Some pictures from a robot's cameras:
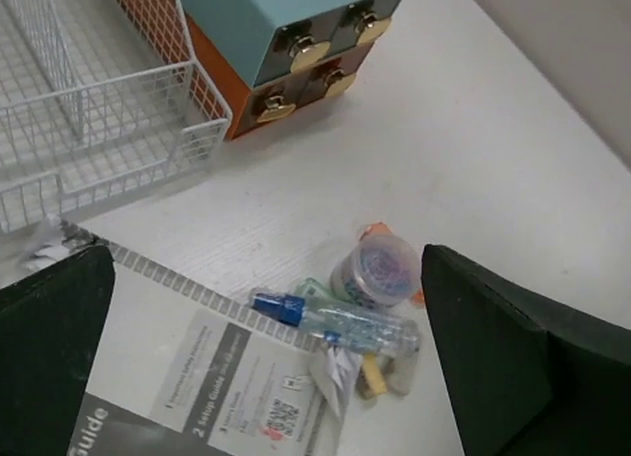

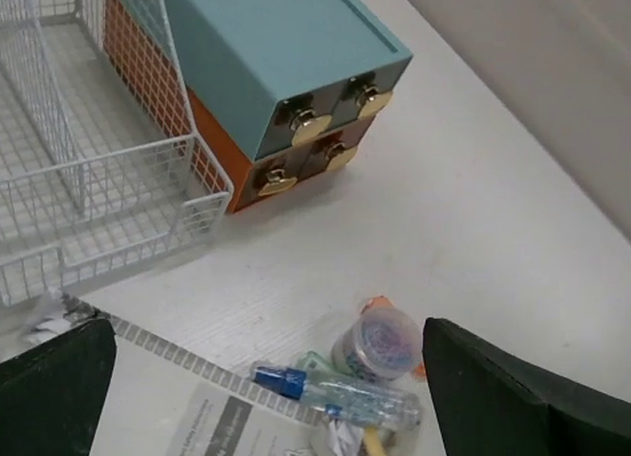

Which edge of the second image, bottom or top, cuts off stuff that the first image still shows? Bottom
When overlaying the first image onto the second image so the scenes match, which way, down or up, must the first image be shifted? Down
